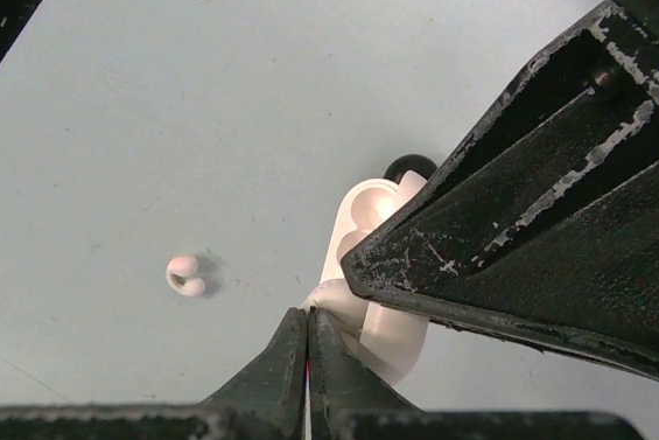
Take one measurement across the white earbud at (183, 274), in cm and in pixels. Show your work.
Real span ≈ 2.9 cm
Opposite edges: (177, 256), (191, 297)
Span in the image = √((191 − 177)² + (297 − 256)²) = 43 px
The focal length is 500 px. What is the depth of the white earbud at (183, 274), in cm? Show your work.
Distance = focal length × real span / span in the image = 500 × 2.9 / 43 = 33.7 cm
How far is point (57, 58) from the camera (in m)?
0.29
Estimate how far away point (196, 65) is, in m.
0.30
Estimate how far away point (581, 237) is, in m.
0.10
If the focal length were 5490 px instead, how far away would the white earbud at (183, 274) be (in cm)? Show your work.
Distance = focal length × real span / span in the image = 5490 × 2.9 / 43 = 370.3 cm
